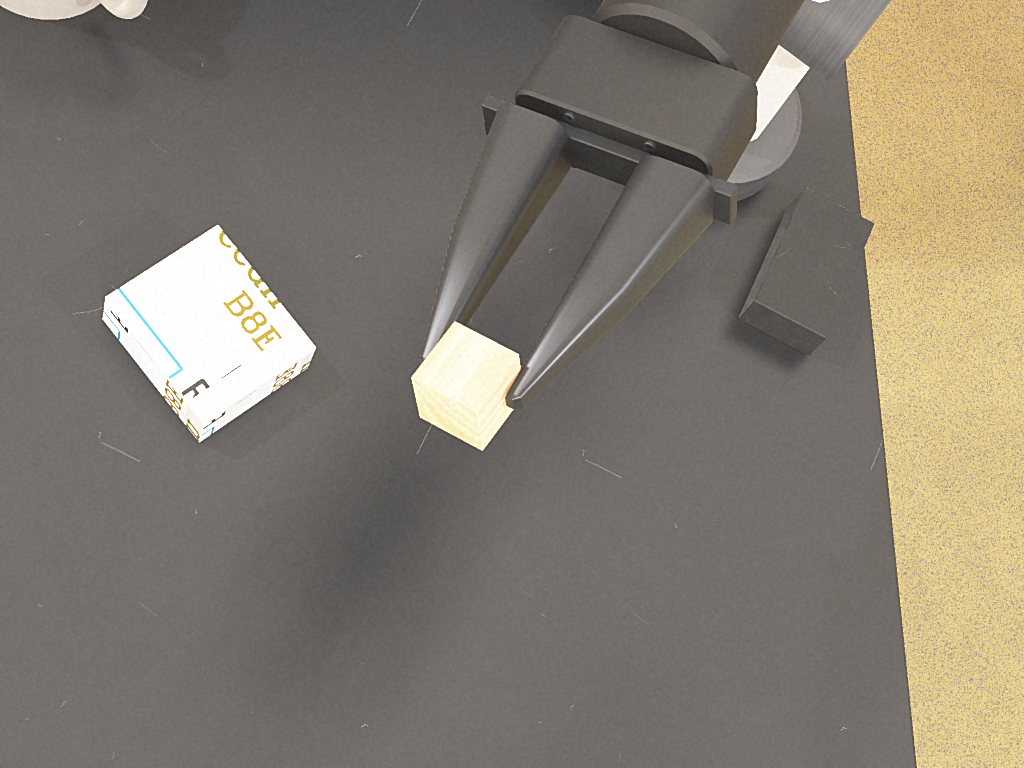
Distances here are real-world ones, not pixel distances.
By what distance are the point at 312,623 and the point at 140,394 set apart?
0.146 meters

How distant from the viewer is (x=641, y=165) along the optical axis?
79.6cm

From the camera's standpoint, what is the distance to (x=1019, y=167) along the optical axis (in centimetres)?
230.0

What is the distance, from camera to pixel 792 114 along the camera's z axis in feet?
3.866

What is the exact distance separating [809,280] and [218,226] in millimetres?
321

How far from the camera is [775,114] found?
3.858 feet

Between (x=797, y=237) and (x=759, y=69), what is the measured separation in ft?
1.093

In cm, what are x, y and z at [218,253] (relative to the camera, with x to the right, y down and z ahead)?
(-14.9, -6.6, 107.6)

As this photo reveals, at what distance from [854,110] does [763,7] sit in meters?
1.480

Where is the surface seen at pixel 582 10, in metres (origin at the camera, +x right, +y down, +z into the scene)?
(0.040, -0.213, 1.212)

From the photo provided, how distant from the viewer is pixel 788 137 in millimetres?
1173

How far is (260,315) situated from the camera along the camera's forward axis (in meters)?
1.070

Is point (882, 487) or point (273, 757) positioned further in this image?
point (882, 487)

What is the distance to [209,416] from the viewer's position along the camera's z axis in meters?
1.045

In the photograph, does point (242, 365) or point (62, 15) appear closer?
point (242, 365)

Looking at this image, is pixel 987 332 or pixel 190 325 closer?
pixel 190 325

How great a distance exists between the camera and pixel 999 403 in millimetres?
2194
